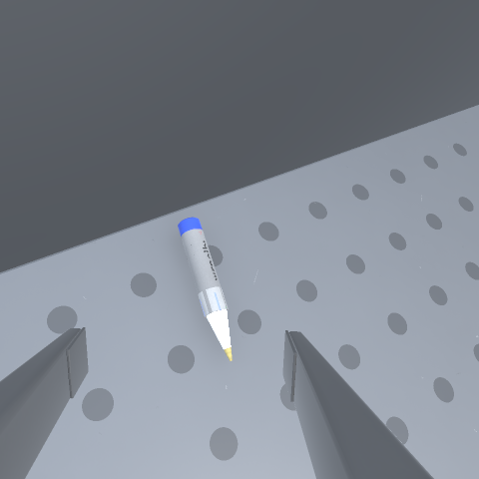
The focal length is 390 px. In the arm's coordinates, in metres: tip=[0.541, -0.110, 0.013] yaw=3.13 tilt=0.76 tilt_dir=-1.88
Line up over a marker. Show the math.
Marker: pixel (206, 280)
Spot straight below the gripper: (149, 387)
Offset right in the image ≈ 0.028 m
Offset up in the image ≈ 0.062 m
Image right, in the arm's axes = (cos(yaw), sin(yaw)) = (cos(3.13), sin(3.13)) = (-1.000, 0.012)
Image up, in the arm's axes = (-sin(yaw), cos(yaw)) = (-0.012, -1.000)
Move = offset right × image right + offset up × image up = 0.028 × (-1.000, 0.012) + 0.062 × (-0.012, -1.000) = (-0.029, -0.062) m
New position = tip + move = (0.541, -0.110) + (-0.029, -0.062) = (0.512, -0.172) m
Length of the move = √((-0.029)² + (-0.062)²) = 0.068 m
Lined up before the move (within 0.02 m)? 0.068 ≥ 0.02, so no
